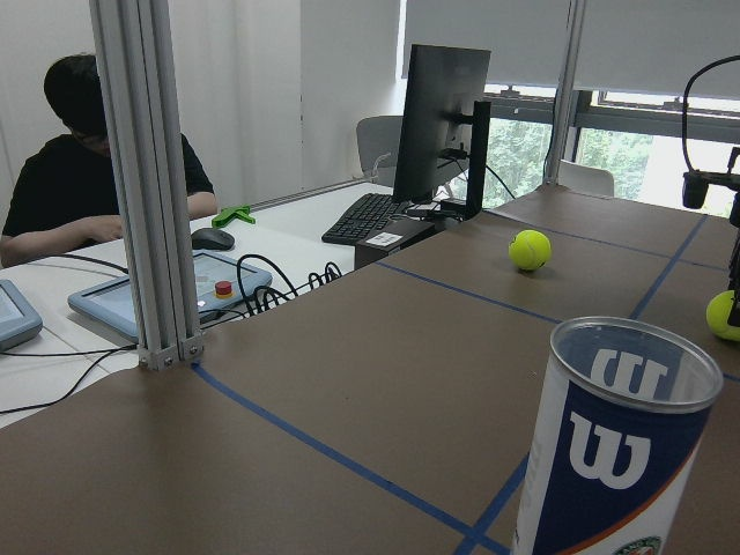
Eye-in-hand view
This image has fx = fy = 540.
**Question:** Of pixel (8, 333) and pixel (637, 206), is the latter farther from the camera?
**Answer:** Yes.

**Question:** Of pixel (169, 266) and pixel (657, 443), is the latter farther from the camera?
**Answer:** No.

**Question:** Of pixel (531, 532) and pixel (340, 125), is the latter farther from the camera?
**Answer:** Yes.

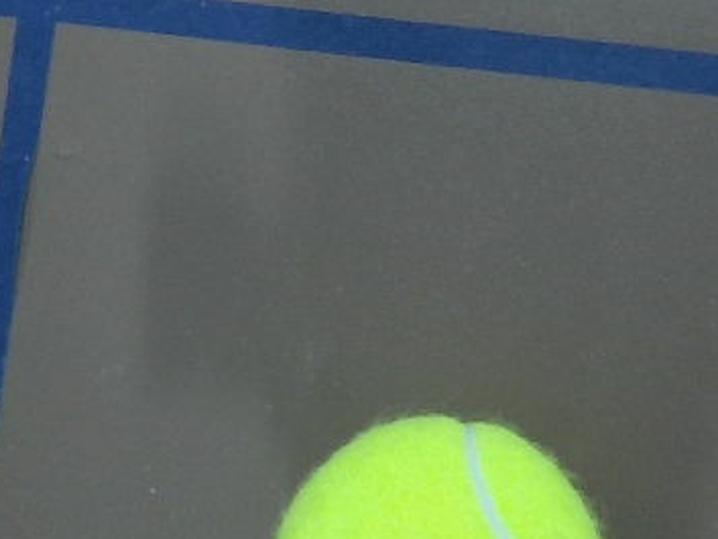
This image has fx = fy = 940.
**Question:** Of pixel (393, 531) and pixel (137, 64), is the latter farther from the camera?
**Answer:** Yes.

